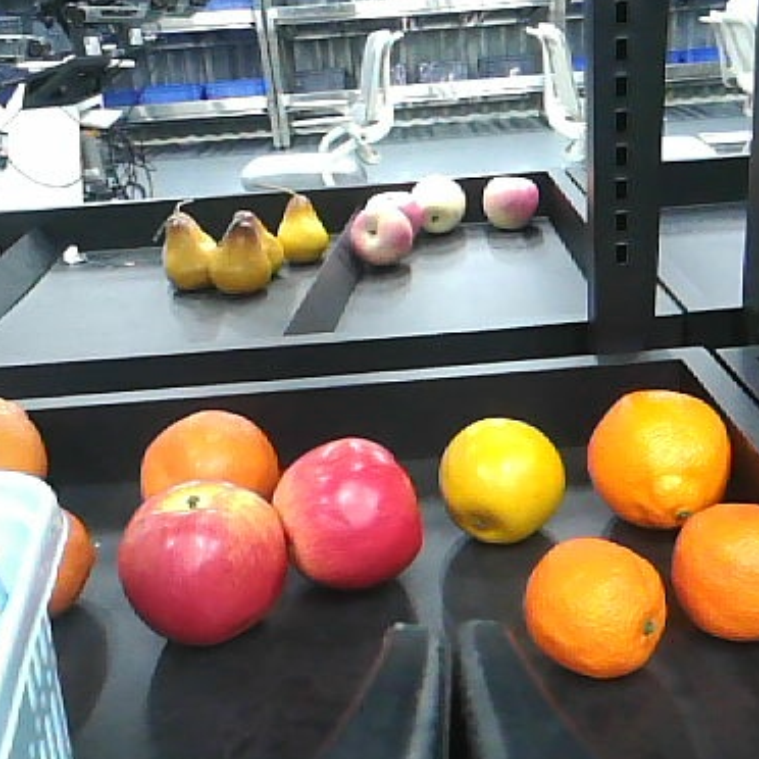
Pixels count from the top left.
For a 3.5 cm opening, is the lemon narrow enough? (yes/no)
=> No
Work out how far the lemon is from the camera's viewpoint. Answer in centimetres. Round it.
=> Approx. 66 cm
